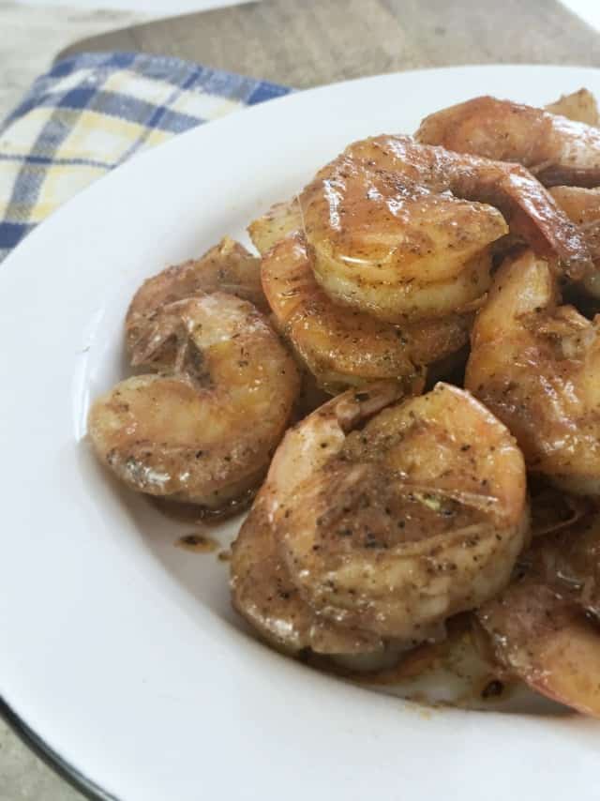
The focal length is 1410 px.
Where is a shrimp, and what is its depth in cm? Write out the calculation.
Location: (395, 513)
Opposite edges: (234, 581), (521, 457)
Apparent size = √((521 - 234)² + (581 - 457)²) = 313 px
Physical size ≈ 5.4 cm
Distance = focal length · physical size / apparent size = 1410 · 5.4 / 313 = 24.3 cm
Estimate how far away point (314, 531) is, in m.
0.24
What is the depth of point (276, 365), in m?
0.28
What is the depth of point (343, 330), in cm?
27.2
